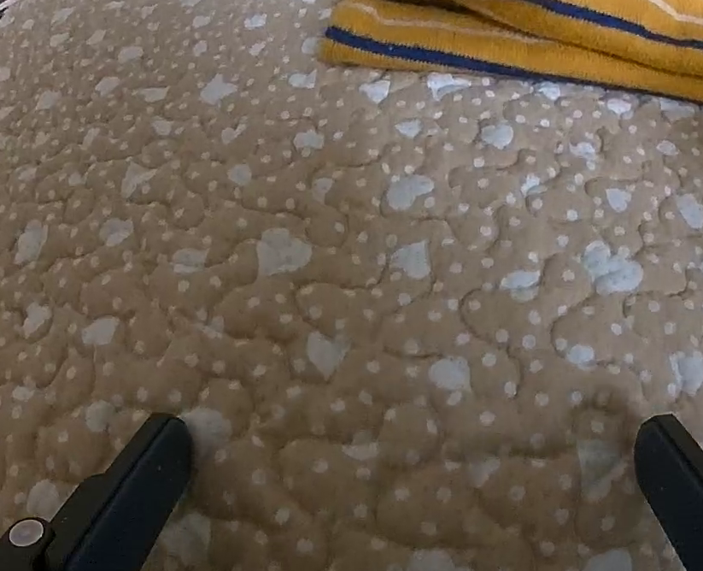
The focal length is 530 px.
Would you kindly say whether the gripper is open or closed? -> The gripper is open, with its fingers spread apart.
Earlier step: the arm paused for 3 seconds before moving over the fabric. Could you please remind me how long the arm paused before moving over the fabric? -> 3 seconds
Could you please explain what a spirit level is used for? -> A spirit level is used to check whether a surface is perfectly horizontal or vertical.
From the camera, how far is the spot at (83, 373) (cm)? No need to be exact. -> Around 13 centimetres.
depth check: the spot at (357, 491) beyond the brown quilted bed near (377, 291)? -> No
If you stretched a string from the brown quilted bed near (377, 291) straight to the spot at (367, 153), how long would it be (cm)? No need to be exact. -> About 6 centimetres apart.
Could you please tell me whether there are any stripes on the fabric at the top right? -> Yes, there are.
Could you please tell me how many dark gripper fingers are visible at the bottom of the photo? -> Two gripper fingers
